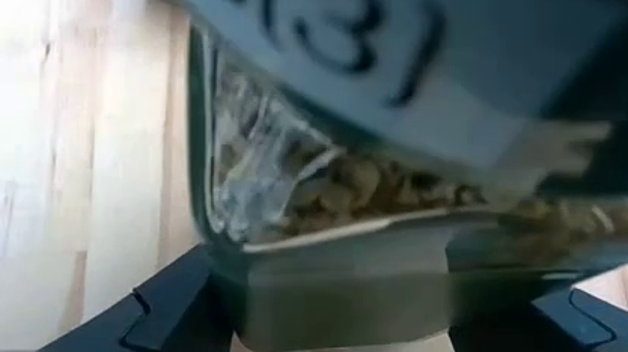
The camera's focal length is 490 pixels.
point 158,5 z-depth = 14.8 centimeters
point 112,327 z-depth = 6.3 centimeters
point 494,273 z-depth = 6.3 centimeters
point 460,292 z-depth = 7.1 centimeters
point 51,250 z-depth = 11.9 centimeters
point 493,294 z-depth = 7.1 centimeters
